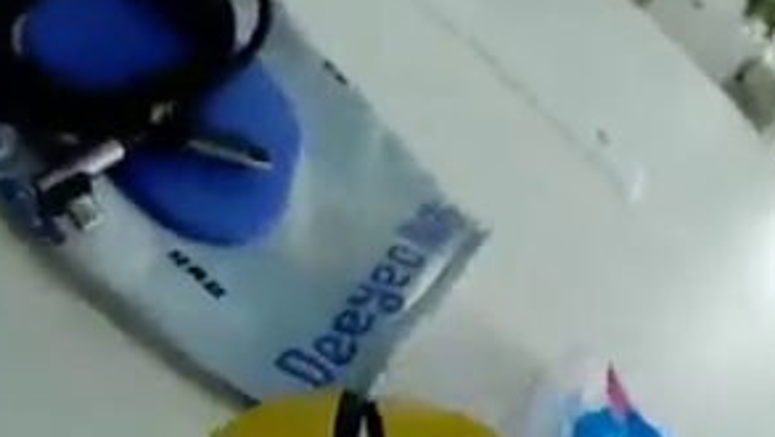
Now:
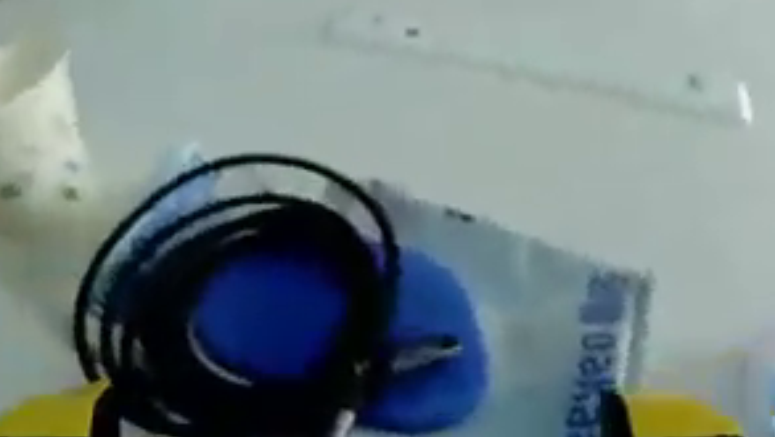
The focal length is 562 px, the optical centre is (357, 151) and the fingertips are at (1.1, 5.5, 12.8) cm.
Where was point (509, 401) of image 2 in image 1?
[283, 262]
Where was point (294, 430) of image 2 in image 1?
[50, 138]
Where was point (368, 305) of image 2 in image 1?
[202, 69]
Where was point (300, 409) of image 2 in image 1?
[69, 121]
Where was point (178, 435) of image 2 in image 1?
out of view
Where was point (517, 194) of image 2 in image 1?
[400, 107]
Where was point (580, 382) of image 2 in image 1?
[366, 287]
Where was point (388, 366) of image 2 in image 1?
[184, 138]
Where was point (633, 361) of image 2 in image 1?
[431, 294]
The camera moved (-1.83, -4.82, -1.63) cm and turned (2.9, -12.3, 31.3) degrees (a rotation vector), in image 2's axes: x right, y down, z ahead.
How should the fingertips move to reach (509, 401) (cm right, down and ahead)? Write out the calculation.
Match in image 1: (283, 262)
Lens distortion: too large to triangulate
Depth by eye ≈ 16.7 cm
Right of the camera ≈ 5.0 cm
Down from the camera ≈ 8.2 cm
From the fingertips = (right, down, depth) − fingertips = (5.0, 8.2, 16.7) − (1.1, 5.5, 12.8) = (3.9, 2.7, 3.9) cm
Between the fingers? no
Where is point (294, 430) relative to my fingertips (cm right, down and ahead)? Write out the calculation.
Match in image 1: (50, 138)
Lens distortion: too large to triangulate
Depth by eye ≈ 15.0 cm
Right of the camera ≈ -1.9 cm
Down from the camera ≈ 8.2 cm
From the fingertips = (right, down, depth) − fingertips = (-1.9, 8.2, 15.0) − (1.1, 5.5, 12.8) = (-3.0, 2.7, 2.2) cm
Between the fingers? no
